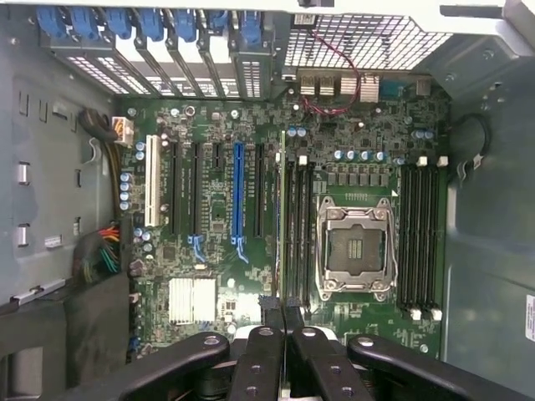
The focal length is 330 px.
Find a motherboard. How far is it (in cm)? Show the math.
Pixel: (253, 200)
Edge pixels: (133, 219), (443, 220)
Span in pixels = sqrt((443 - 133)**2 + (220 - 219)**2) = 310 px
Physical span ~ 30.5 cm
Depth = focal length * physical span / span in pixels = 330 * 30.5 / 310 = 32.5 cm
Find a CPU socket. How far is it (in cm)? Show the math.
Pixel: (355, 255)
Edge pixels: (356, 207), (356, 291)
Span in pixels = 291 - 207 = 84 px
Physical span ~ 8.3 cm
Depth = focal length * physical span / span in pixels = 330 * 8.3 / 84 = 32.6 cm
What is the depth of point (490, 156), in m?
0.269
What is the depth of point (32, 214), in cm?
20.9
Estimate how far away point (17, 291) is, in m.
0.197
